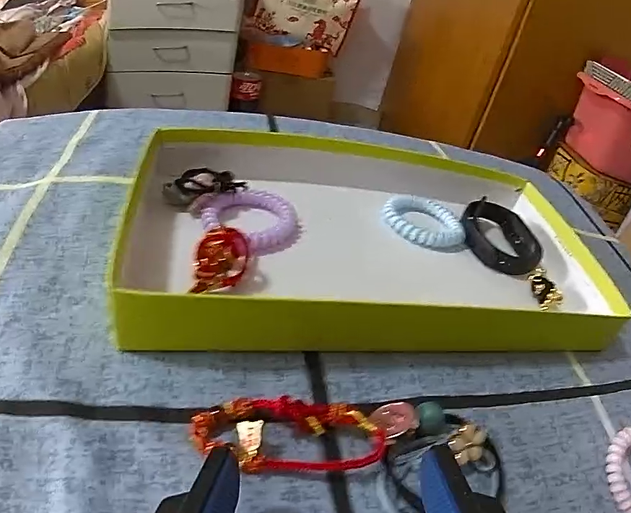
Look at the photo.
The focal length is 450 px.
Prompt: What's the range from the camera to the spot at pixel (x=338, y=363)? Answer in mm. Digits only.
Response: 182

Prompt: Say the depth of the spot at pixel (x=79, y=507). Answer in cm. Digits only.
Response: 11.1

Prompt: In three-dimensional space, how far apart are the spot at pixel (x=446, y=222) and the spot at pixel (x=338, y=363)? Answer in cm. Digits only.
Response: 14.6

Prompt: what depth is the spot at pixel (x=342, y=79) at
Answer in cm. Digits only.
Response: 172.3

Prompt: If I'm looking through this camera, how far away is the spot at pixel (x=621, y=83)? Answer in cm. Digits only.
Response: 80.0

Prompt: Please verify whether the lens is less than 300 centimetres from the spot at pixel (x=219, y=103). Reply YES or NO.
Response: YES.

